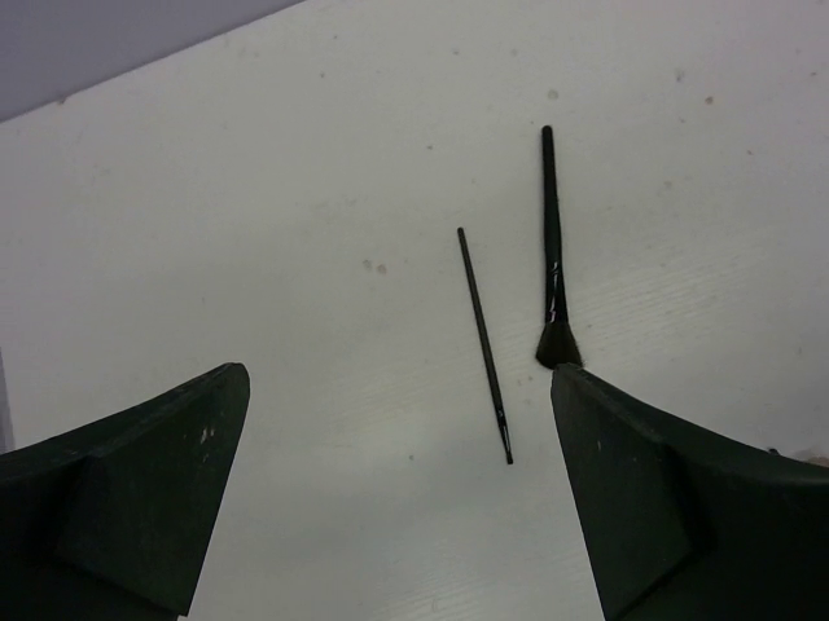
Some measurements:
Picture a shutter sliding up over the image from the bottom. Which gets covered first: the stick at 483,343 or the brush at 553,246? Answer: the stick
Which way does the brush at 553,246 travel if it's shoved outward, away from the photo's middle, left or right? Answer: right
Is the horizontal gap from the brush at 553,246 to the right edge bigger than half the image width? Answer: no
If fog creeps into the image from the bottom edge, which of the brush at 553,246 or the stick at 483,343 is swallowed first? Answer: the stick
